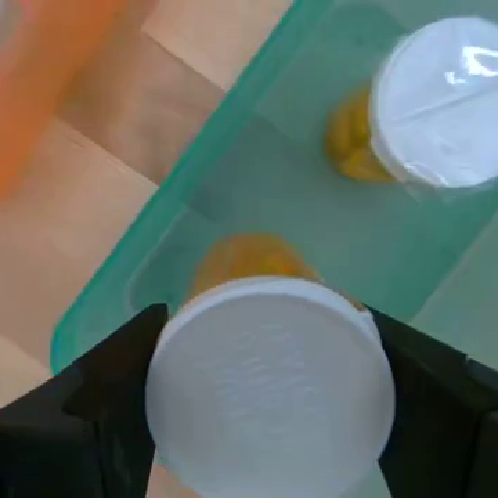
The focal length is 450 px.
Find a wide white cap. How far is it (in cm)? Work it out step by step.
Location: (269, 393)
Opposite edges: (147, 387), (393, 387)
Apparent size = 393 - 147 = 246 px
Actual size ≈ 4.3 cm
Depth = focal length × actual size / apparent size = 450 × 4.3 / 246 = 7.9 cm
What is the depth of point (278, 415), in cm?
8.1
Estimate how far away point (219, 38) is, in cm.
18.5
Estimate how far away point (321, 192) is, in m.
0.193
